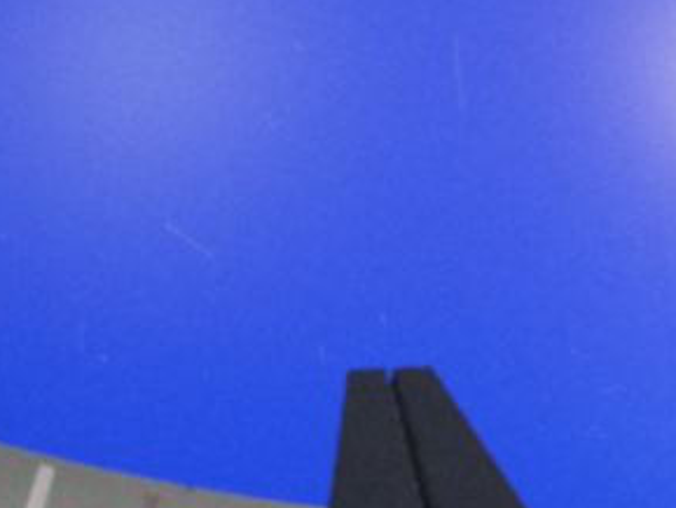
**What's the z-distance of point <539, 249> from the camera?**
457 mm

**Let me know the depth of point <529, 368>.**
514 mm

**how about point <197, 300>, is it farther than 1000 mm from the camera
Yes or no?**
No

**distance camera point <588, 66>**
392 mm

